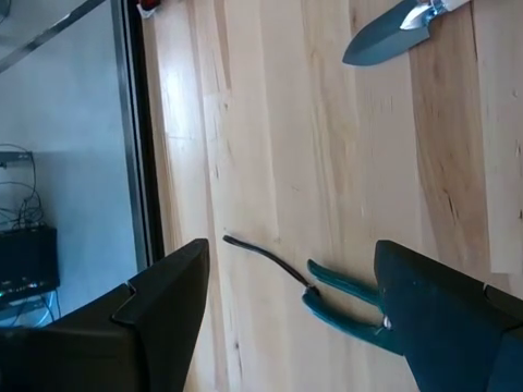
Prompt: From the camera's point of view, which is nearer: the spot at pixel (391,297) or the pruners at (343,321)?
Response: The spot at pixel (391,297)

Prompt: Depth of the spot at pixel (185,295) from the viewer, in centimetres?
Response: 9.0 centimetres

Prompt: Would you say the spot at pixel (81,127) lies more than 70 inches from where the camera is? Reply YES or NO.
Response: YES

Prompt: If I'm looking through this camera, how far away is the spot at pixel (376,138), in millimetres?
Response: 291 millimetres

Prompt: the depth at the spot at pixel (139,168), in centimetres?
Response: 46.5 centimetres

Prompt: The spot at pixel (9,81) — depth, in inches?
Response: 118.9 inches

